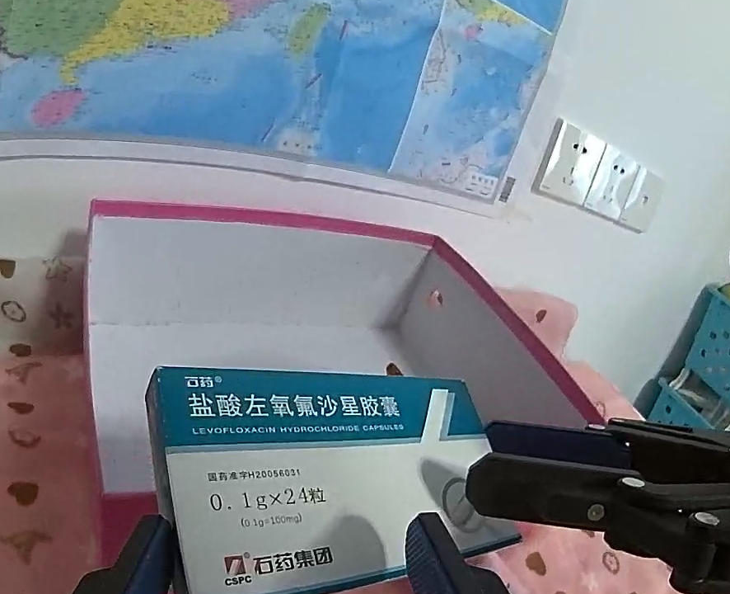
The spot at (156, 16) lies at roughly 29.3 centimeters from the camera.
The segment joining the spot at (147, 558) and the spot at (156, 16) has a length of 34.1 centimeters.
Along the camera's viewing axis, the spot at (147, 558) is 8.1 centimeters out.
The distance between the lens and the spot at (69, 279) is 33.1 centimeters.
Between the spot at (279, 115) and the spot at (338, 469), the one that comes first in depth is the spot at (338, 469).
From the look of it, the spot at (599, 539) is 34.6 centimeters from the camera.
Looking through the camera, the spot at (304, 256) is about 40.6 centimeters away.
